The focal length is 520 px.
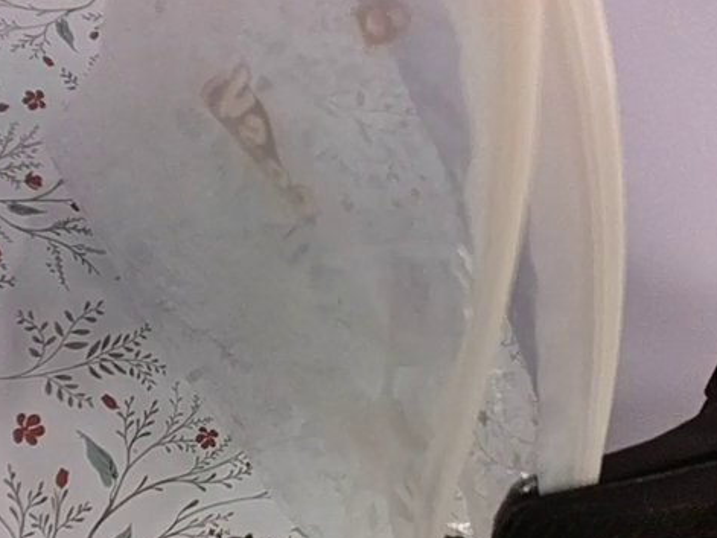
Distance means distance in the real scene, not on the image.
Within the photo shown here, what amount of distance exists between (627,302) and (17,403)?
62.5 cm

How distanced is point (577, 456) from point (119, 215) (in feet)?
0.947

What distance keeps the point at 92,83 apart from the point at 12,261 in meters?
0.145

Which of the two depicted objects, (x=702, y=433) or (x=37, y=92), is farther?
(x=37, y=92)

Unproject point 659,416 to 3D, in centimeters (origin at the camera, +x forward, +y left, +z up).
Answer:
(56.6, -38.5, -18.3)

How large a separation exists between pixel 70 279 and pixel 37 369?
0.180ft

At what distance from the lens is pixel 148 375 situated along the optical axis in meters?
0.270

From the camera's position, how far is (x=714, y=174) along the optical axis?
19.76 inches

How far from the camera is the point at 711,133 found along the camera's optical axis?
0.498 meters

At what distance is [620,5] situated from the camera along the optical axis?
536 millimetres

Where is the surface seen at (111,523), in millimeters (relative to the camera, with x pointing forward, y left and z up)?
(220, 125, -127)

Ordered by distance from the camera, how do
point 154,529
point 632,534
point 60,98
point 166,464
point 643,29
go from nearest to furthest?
point 632,534 → point 154,529 → point 166,464 → point 60,98 → point 643,29

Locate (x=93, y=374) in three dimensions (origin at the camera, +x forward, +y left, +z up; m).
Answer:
(0.246, 0.140, -0.054)

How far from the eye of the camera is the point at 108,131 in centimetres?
30.6

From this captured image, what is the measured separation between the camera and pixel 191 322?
0.302 m

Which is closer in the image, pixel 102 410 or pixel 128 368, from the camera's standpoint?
pixel 102 410

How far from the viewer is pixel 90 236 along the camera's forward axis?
27.4 cm

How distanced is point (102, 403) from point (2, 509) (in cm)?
7.9

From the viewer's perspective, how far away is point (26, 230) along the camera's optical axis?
245 millimetres

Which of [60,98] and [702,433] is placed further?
[60,98]

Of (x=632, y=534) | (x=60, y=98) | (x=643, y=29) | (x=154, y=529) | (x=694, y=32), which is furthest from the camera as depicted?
(x=643, y=29)

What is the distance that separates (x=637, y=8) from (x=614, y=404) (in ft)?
1.647

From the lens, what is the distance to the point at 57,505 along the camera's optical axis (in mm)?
203
